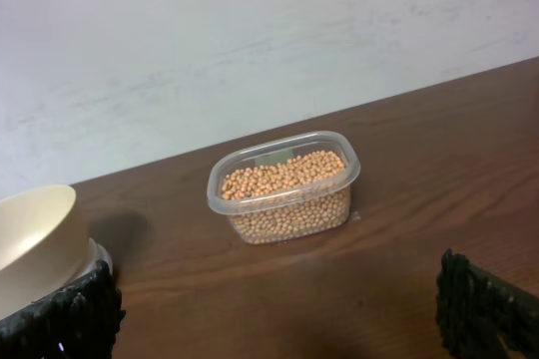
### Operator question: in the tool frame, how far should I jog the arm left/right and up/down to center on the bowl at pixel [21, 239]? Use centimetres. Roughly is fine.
left: 30 centimetres and down: 16 centimetres

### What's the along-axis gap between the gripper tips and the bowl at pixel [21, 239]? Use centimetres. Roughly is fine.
about 25 centimetres

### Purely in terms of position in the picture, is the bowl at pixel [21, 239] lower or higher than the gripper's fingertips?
higher

